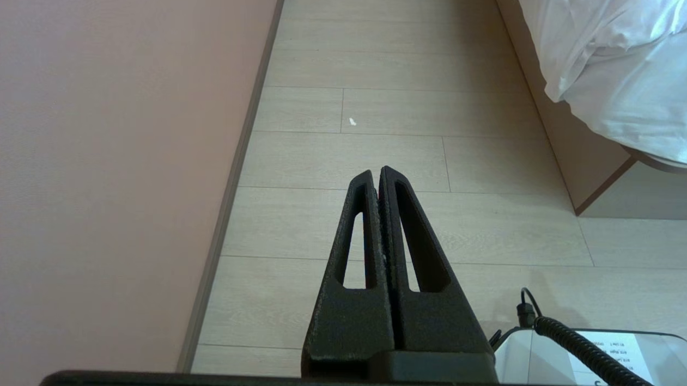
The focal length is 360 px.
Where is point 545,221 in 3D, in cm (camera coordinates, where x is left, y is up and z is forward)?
(-49.7, -7.0, 86.4)

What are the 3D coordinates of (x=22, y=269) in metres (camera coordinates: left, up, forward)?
(0.314, -0.075, 0.347)

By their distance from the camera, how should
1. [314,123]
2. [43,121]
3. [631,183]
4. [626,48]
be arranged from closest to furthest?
[43,121] < [626,48] < [631,183] < [314,123]

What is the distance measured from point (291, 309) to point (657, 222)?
904mm

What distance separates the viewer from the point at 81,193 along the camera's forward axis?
421mm

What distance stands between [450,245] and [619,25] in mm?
514

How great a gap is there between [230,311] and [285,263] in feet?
0.498

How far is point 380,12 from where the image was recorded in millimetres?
1377

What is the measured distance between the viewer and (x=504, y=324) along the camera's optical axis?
2.405ft

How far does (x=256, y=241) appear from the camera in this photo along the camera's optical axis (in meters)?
0.845

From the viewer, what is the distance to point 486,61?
1.208m

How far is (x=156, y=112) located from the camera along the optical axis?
22.64 inches

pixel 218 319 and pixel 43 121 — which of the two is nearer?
pixel 43 121

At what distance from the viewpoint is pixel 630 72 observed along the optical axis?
0.512 m

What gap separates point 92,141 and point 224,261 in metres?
0.443

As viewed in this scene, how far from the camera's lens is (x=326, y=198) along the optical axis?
90.9cm

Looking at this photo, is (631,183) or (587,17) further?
(631,183)

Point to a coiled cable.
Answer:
[573, 344]
